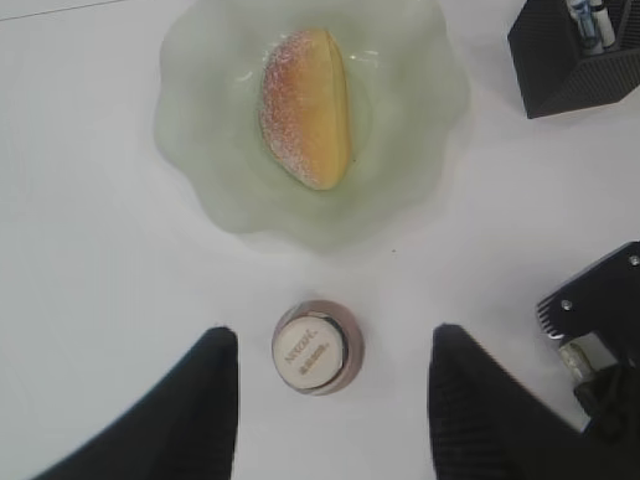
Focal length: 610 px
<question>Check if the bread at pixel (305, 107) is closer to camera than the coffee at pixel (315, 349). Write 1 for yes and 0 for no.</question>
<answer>0</answer>
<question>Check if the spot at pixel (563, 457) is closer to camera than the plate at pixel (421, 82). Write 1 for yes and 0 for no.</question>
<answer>1</answer>
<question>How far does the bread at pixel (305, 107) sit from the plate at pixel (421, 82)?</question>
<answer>~9.4 centimetres.</answer>
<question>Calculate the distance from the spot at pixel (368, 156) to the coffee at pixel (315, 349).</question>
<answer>~21.6 centimetres.</answer>
